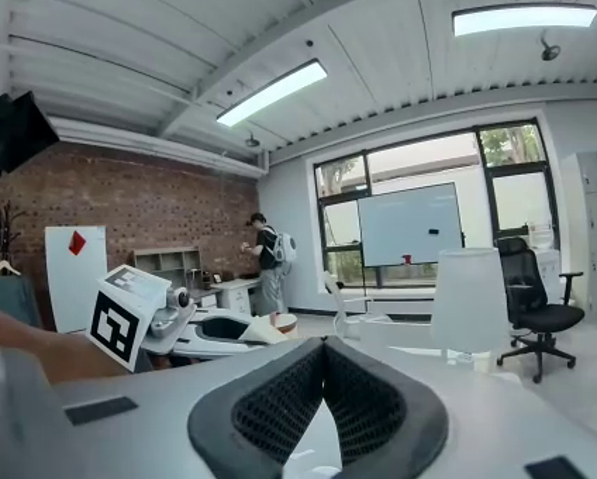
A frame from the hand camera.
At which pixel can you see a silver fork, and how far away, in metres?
The camera can't see the silver fork from here.
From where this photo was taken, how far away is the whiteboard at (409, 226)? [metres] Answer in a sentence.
It's 2.27 m away.
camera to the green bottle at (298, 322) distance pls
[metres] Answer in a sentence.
I can't spot any green bottle.
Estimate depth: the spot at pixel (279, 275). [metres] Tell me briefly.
Around 3.22 m.
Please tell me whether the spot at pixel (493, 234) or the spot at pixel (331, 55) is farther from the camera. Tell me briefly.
Farther: the spot at pixel (493, 234)
